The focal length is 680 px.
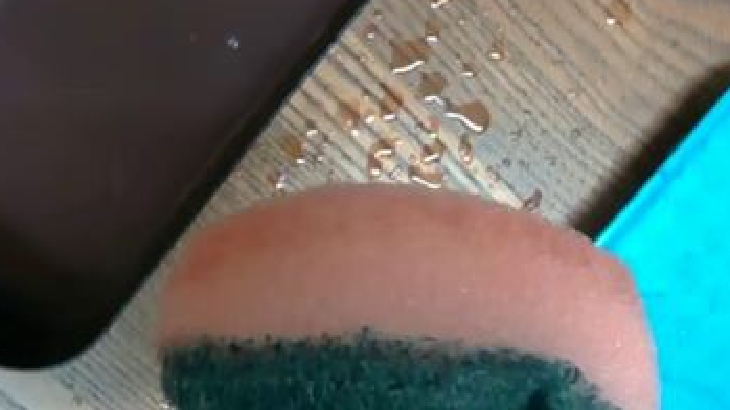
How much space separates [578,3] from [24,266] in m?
0.218

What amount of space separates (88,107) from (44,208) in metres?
0.036

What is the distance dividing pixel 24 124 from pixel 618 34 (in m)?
0.214

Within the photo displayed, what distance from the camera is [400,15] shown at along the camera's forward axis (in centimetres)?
24.7

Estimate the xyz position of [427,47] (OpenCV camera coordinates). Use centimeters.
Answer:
(2.3, -5.6, 25.0)

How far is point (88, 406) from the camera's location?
0.774 ft

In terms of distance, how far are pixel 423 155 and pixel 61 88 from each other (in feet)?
0.409

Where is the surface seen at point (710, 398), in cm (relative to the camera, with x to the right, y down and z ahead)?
(14.3, 8.0, 27.2)

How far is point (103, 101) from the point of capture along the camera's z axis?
0.753 ft

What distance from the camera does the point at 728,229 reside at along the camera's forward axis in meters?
0.269

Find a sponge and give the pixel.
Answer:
(406, 350)

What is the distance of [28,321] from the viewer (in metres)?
0.226

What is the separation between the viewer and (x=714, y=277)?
269 millimetres

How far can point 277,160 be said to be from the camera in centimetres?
24.3

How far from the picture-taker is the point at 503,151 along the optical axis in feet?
0.839

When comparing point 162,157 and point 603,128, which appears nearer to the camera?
point 162,157
